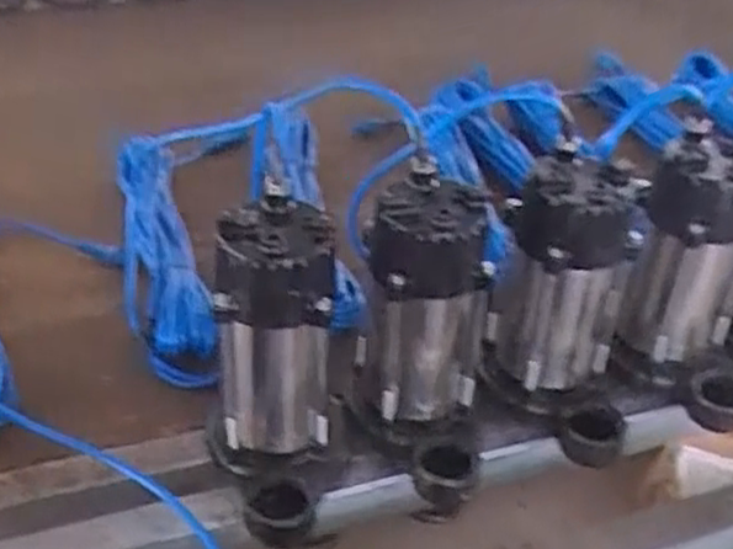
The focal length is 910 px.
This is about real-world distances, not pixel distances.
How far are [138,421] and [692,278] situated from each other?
504mm

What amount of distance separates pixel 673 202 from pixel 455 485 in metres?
0.30

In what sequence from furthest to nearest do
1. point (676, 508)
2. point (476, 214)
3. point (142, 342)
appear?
point (142, 342)
point (676, 508)
point (476, 214)

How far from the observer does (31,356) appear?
0.90m

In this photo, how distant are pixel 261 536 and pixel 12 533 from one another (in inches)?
8.01

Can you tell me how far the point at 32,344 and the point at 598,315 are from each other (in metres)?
0.56

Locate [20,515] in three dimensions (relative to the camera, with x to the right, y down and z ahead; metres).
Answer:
(-0.280, 0.195, 0.725)

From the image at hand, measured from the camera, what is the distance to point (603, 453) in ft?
2.50

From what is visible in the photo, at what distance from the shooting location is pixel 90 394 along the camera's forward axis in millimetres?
855

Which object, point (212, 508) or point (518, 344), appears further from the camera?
point (518, 344)

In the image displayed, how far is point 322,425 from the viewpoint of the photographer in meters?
0.75

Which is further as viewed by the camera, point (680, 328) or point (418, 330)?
point (680, 328)

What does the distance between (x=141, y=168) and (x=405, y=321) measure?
41.4 cm

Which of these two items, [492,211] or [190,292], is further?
[190,292]

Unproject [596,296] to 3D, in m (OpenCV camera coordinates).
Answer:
(0.192, 0.018, 0.765)

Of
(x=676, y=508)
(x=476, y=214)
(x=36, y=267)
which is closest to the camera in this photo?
(x=476, y=214)

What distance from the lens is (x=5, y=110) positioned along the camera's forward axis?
1219mm

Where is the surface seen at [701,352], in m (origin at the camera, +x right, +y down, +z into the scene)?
(0.314, 0.073, 0.861)

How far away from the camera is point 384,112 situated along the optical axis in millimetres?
1183

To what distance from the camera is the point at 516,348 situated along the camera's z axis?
0.86 m

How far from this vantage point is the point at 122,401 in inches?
33.09

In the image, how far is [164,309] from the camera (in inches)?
35.22

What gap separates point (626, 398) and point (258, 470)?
1.151 feet
